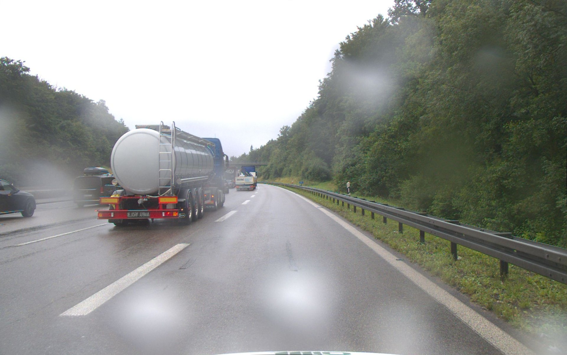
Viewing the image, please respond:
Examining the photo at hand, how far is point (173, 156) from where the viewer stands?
14.7 meters

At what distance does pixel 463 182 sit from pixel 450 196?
2.46m

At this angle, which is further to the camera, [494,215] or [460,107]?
[460,107]

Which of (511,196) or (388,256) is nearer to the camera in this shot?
(388,256)

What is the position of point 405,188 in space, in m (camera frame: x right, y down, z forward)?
(7.51, 0.85, 30.38)

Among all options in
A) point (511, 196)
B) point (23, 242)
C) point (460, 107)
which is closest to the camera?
point (23, 242)

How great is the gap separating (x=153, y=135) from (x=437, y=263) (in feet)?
32.4

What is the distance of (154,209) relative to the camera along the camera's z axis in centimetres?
1596

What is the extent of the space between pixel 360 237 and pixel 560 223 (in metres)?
7.54

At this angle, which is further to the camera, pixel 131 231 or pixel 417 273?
pixel 131 231

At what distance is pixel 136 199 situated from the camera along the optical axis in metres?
16.4

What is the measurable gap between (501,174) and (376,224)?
5.56m

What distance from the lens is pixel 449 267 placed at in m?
7.65

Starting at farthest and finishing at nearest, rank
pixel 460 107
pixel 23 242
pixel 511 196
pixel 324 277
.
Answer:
pixel 460 107 → pixel 511 196 → pixel 23 242 → pixel 324 277

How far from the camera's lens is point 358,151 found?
153ft

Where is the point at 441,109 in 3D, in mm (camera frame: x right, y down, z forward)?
(6232, -2531, 19376)

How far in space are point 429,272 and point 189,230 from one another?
27.8 ft

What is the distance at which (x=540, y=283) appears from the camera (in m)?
6.62

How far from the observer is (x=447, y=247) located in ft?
32.8

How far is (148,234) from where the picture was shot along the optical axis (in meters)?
14.4

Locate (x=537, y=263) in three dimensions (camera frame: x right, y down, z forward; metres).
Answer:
(2.85, 0.96, 5.44)

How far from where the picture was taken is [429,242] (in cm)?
1074

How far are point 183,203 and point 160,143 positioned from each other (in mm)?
1860
